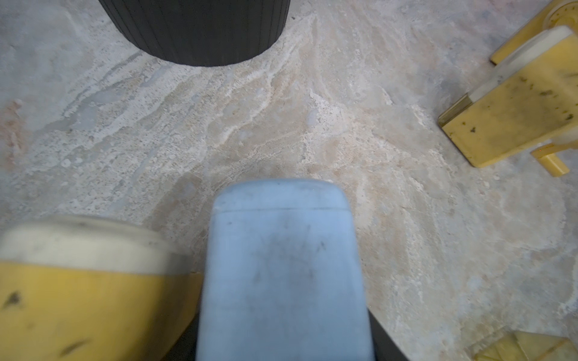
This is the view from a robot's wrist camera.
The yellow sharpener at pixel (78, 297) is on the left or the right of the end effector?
left
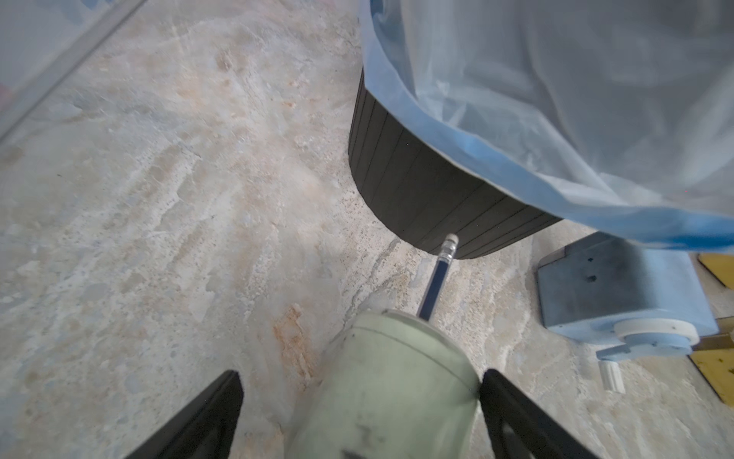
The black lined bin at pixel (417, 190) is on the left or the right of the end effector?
right
